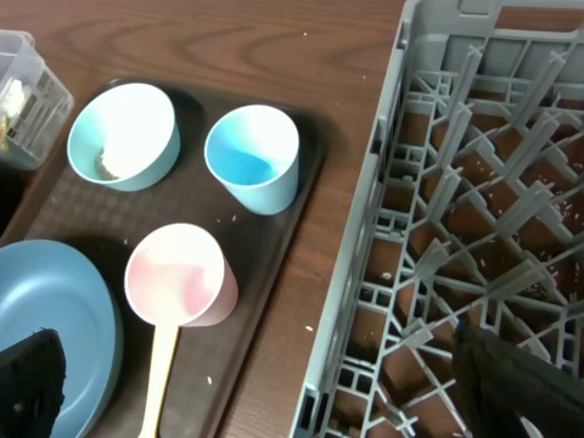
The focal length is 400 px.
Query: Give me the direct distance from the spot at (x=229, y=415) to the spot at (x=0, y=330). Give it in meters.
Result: About 0.249 meters.
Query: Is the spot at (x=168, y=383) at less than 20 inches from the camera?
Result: Yes.
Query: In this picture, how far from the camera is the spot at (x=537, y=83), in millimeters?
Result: About 325 millimeters.
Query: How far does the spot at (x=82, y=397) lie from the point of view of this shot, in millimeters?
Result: About 332 millimeters.
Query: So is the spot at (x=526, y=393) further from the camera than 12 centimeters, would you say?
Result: No.
